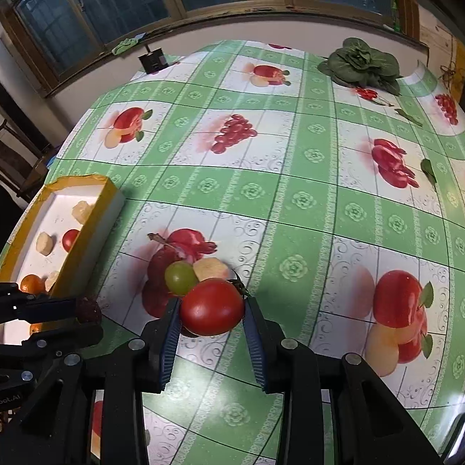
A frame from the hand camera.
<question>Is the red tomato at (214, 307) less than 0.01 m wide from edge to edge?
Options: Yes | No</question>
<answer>No</answer>
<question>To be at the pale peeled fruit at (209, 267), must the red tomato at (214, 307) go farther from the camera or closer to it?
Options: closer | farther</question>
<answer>farther</answer>
